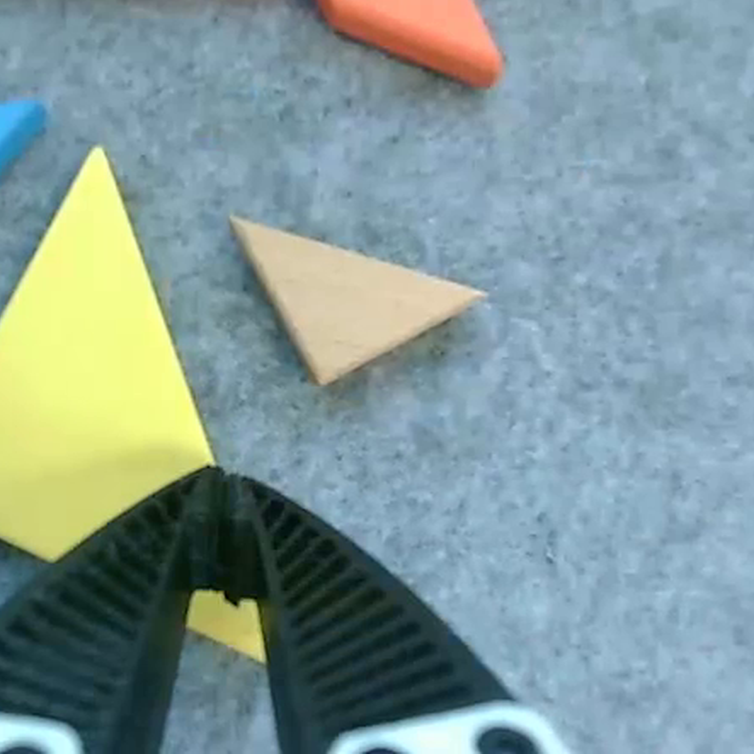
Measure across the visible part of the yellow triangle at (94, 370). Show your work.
Physical span ≈ 4.0 cm
Opposite edges: (0, 319), (203, 430)
Apparent span = √((203 − 0)² + (430 − 319)²) = 231 px
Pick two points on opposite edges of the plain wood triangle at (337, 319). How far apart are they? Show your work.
Physical span ≈ 2.4 cm
Opposite edges: (318, 384), (359, 252)
Apparent span = √((359 − 318)² + (384 − 252)²) = 138 px
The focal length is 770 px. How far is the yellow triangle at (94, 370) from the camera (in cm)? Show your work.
Distance = focal length × physical span ÷ apparent span = 770 × 4.0 ÷ 231 = 13.3 cm
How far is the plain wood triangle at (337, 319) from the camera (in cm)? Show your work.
Distance = focal length × physical span ÷ apparent span = 770 × 2.4 ÷ 138 = 13.4 cm
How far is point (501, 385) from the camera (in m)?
0.142
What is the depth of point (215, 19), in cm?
15.1
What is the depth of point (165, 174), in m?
0.146
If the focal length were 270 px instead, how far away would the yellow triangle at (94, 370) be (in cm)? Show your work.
Distance = focal length × physical span ÷ apparent span = 270 × 4.0 ÷ 231 = 4.7 cm
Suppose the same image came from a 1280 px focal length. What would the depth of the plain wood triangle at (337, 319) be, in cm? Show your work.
Distance = focal length × physical span ÷ apparent span = 1280 × 2.4 ÷ 138 = 22.3 cm
